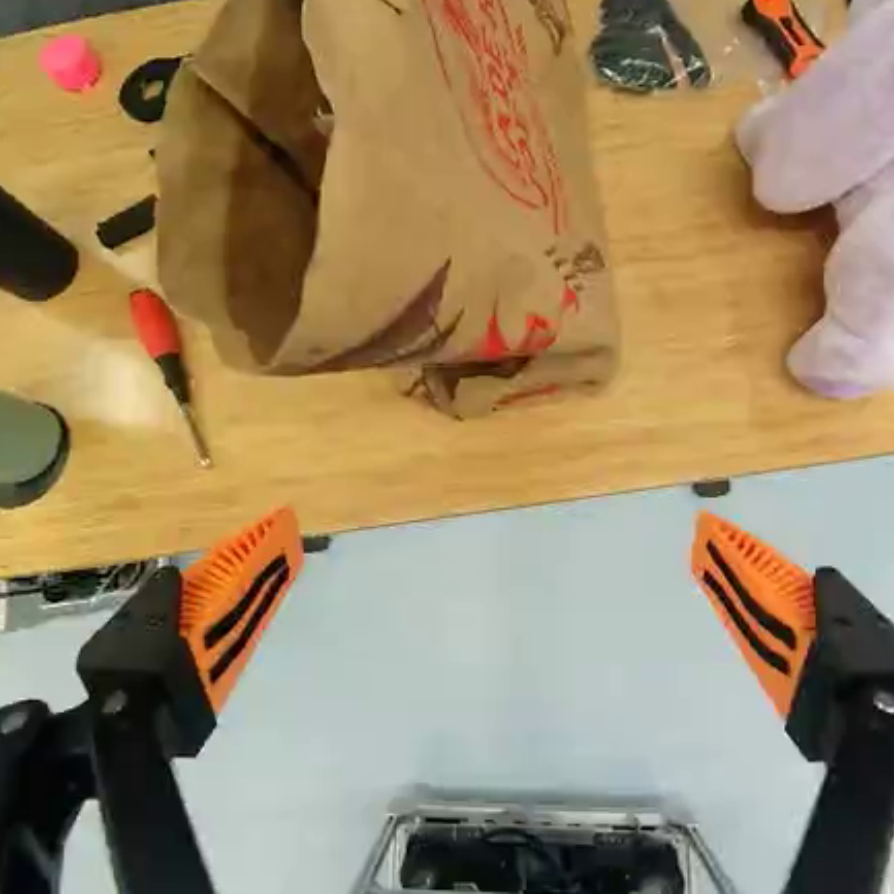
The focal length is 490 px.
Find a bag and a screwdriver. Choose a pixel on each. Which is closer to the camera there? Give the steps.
Bag: pixel (374, 160), depth ≈ 12.0 cm
Screwdriver: pixel (153, 321), depth ≈ 42.1 cm
Comparison: 12.0 < 42.1
Closer: bag
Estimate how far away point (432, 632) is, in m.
1.02
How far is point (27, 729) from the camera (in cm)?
9.8
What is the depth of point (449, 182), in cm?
15.4
